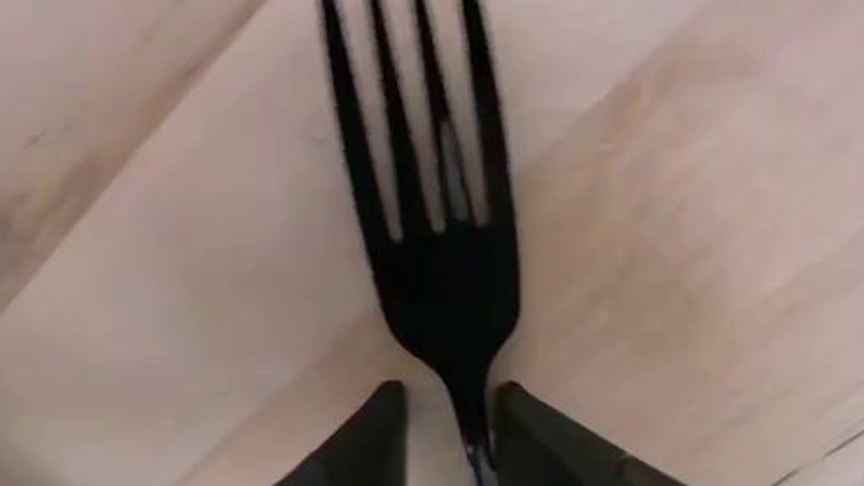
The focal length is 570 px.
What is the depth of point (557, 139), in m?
0.089
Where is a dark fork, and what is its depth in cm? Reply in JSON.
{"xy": [445, 272], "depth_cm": 9.7}
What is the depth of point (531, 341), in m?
0.102
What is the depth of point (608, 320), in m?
0.100
